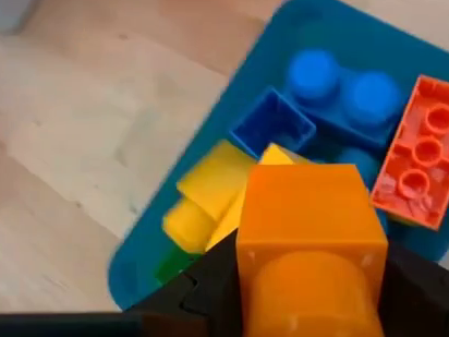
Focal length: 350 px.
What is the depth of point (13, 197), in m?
0.284
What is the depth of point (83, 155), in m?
0.272
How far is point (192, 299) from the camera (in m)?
0.062
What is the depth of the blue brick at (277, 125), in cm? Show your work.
True size ≈ 3.2 cm
Edges: (252, 155), (295, 106)
Apparent size = √((295 − 252)² + (155 − 106)²) = 65 px
Depth = focal length × true size ÷ apparent size = 350 × 3.2 ÷ 65 = 17.2 cm
